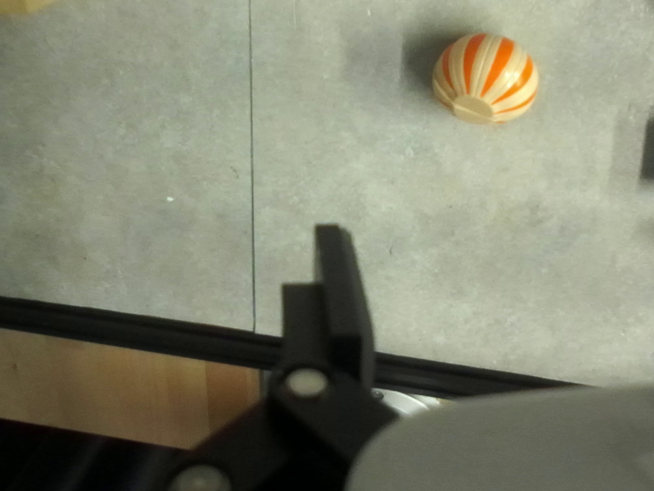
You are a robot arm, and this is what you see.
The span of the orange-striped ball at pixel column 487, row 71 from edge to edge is 5 cm.
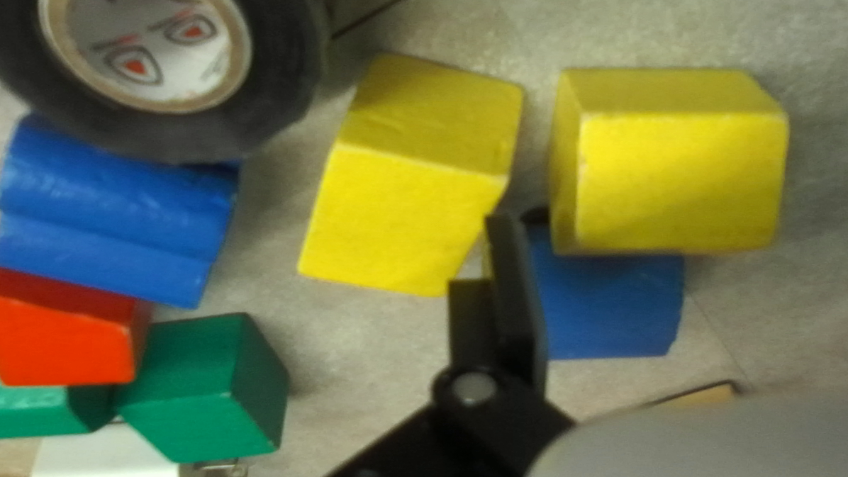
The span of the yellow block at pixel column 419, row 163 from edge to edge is 3 cm.
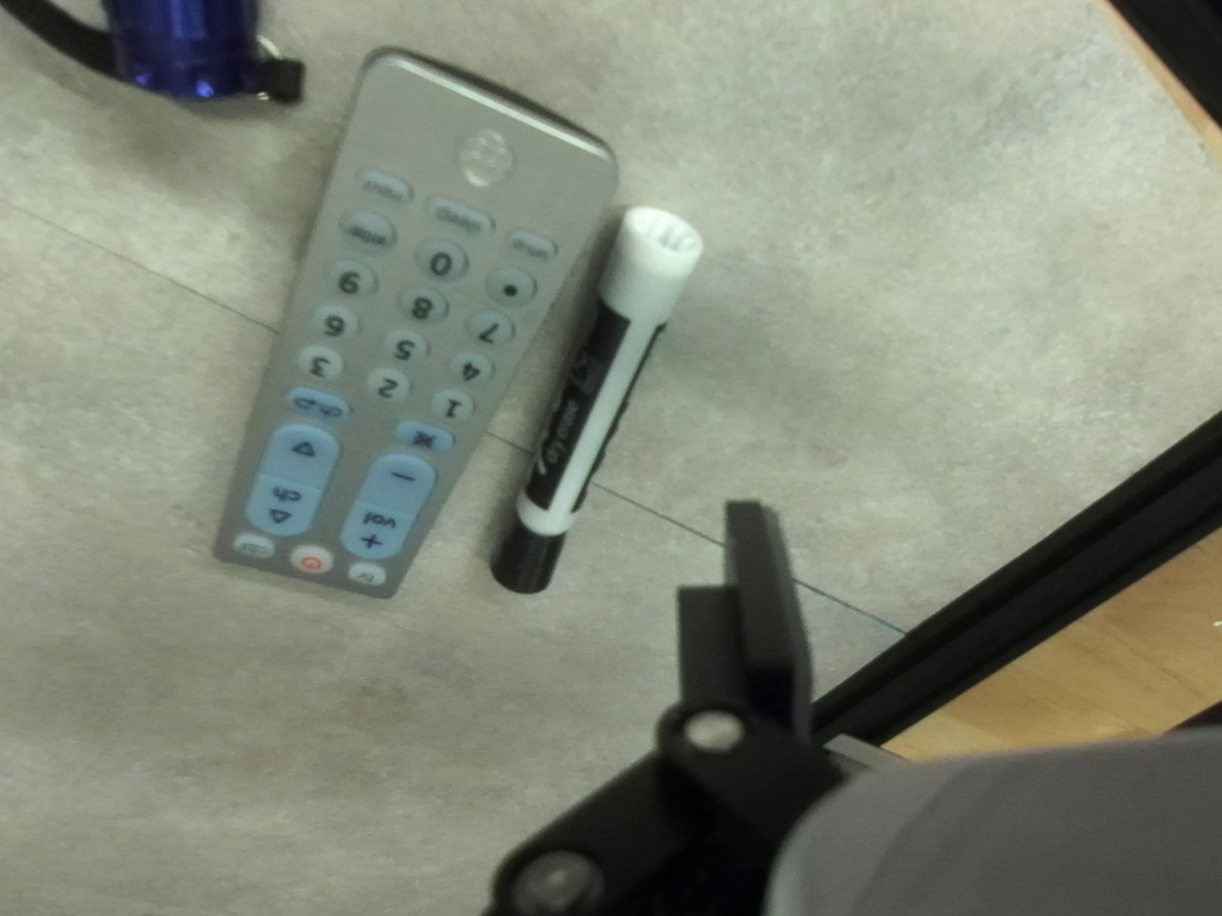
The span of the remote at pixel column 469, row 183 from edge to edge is 5 cm.
